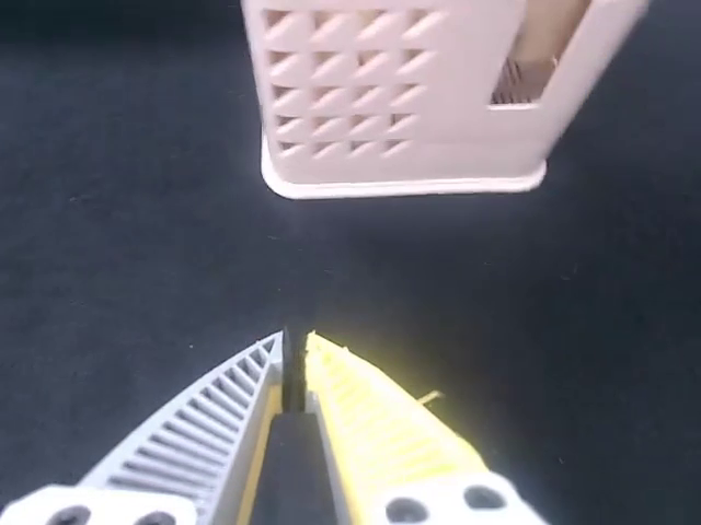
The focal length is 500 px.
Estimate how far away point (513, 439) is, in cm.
19.6
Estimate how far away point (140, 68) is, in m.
0.294
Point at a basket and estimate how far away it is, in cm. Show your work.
Location: (393, 111)
Endpoints: (259, 99), (585, 99)
Size in pixels = 585 - 259 = 326 px
True size ≈ 13.4 cm
Distance = focal length · true size / size in pixels = 500 · 13.4 / 326 = 20.6 cm
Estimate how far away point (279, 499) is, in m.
0.183
